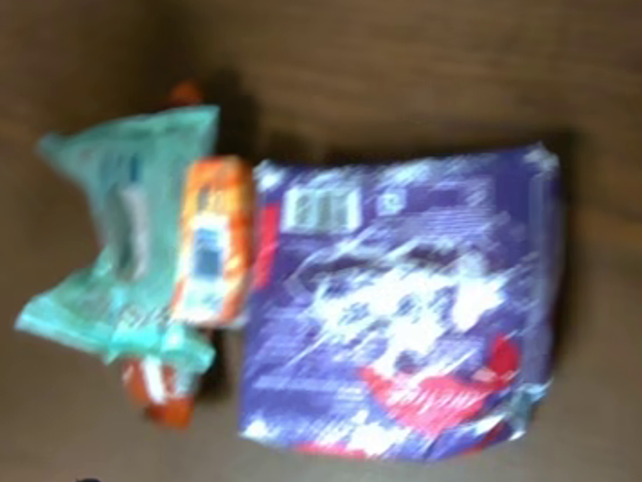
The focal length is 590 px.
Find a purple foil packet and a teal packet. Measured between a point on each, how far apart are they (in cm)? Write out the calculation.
Purple foil packet: at (398, 333), depth ≈ 21.6 cm
Teal packet: at (101, 313), depth ≈ 26.2 cm
Offset across the image ≈ 13.3 cm
Depth offset = 26.2 − 21.6 = 4.6 cm
Straight-line distance = √(offset across the image² + depth offset²) = √(13.3² + 4.6²) = 14.1 cm
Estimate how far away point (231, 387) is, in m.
0.310
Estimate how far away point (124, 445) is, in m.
0.326
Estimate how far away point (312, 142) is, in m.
0.304
